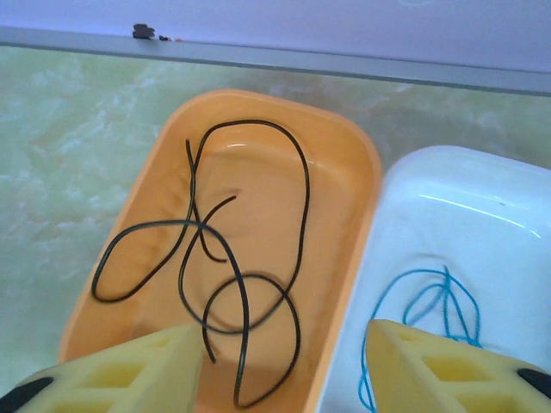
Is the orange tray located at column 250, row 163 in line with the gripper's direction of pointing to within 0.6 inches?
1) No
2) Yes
1

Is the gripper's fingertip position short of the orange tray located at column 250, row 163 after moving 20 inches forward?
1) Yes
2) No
2

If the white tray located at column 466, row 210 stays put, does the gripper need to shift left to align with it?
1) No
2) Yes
1

